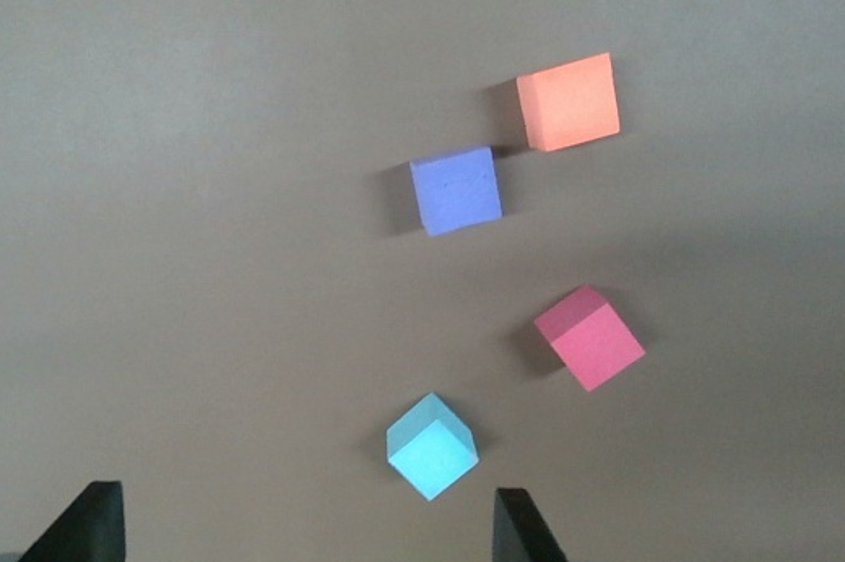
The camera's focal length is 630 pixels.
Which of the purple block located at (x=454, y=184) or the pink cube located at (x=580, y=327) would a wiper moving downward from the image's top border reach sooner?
The purple block.
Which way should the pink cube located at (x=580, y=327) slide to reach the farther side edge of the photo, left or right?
Left.
